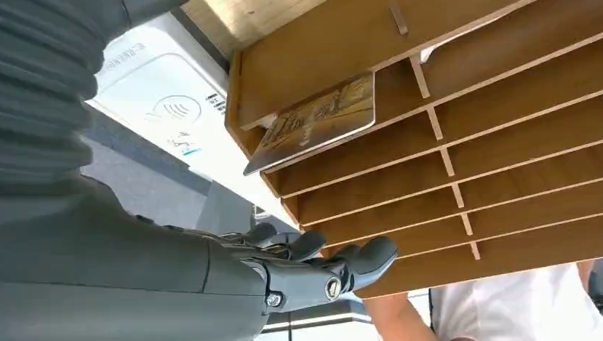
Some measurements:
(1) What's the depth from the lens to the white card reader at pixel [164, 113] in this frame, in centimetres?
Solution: 22.0 centimetres
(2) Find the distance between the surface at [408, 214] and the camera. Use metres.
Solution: 0.207 metres
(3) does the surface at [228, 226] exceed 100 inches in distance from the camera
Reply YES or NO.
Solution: NO
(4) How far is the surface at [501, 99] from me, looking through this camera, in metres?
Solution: 0.162 metres
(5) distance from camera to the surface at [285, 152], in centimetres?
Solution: 12.1 centimetres
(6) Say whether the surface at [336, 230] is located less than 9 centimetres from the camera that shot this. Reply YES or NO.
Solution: NO
